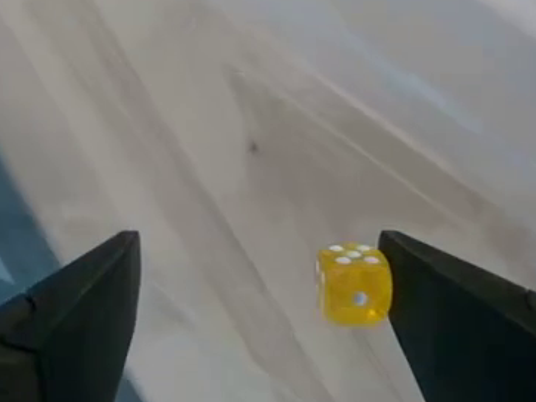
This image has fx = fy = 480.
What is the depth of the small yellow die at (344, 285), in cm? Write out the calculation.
Actual size ≈ 1.5 cm
Edge pixels: (317, 287), (391, 282)
Size in pixels = √((391 - 317)² + (287 - 282)²) = 74 px
Distance = focal length × actual size / size in pixels = 480 × 1.5 / 74 = 9.7 cm
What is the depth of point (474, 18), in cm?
18.7
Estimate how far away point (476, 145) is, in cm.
19.2
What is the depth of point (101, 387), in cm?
8.2
